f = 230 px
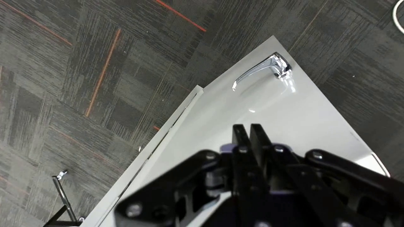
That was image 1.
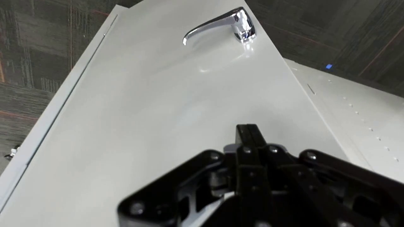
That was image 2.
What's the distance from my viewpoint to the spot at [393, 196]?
3.6 inches

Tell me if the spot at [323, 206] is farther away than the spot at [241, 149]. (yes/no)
no

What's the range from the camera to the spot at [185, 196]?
3.9 inches

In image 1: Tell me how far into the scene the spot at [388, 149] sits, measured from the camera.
48.6 inches

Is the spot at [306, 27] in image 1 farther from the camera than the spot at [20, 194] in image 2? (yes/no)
yes

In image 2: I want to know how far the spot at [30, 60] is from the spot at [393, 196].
59.1 inches

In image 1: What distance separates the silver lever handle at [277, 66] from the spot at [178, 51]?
35.4 inches

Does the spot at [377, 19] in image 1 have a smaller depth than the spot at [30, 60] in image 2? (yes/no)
yes

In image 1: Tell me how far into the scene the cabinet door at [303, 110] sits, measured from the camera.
11.3 inches

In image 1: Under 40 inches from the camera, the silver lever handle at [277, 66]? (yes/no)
yes

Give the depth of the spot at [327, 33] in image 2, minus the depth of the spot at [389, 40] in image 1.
7.7 inches

